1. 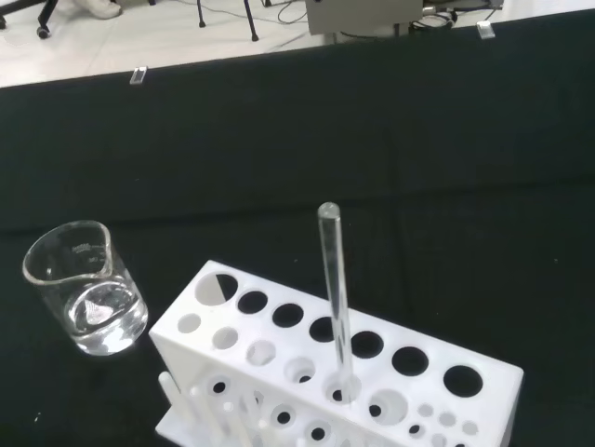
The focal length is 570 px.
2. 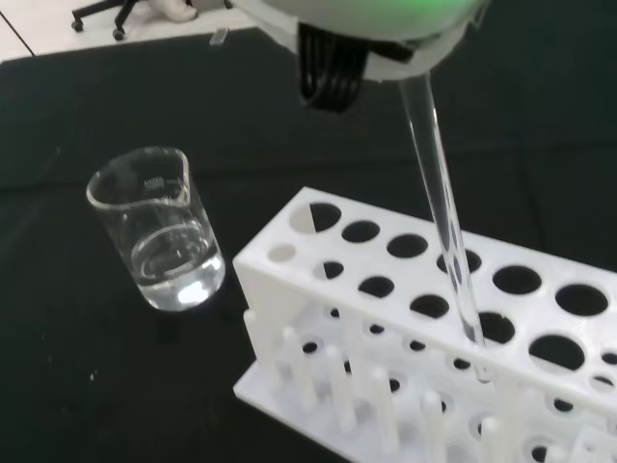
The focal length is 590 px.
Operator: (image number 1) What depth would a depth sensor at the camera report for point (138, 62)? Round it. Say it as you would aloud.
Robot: two hundred fifty-nine centimetres
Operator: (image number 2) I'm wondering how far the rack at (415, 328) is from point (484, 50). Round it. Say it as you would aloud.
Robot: forty-seven centimetres
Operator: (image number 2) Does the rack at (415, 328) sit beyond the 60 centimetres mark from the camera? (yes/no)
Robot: no
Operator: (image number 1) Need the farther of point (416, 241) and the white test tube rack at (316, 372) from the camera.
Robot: point (416, 241)
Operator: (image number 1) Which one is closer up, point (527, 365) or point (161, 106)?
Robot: point (527, 365)
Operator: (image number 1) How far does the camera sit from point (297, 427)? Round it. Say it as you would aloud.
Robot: forty-one centimetres
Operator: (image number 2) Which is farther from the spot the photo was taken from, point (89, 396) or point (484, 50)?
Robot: point (484, 50)
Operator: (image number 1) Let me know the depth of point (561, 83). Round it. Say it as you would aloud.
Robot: sixty-eight centimetres
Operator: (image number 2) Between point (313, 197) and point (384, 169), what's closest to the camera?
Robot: point (313, 197)
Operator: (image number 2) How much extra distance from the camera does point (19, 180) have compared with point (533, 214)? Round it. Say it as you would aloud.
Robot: seventeen centimetres
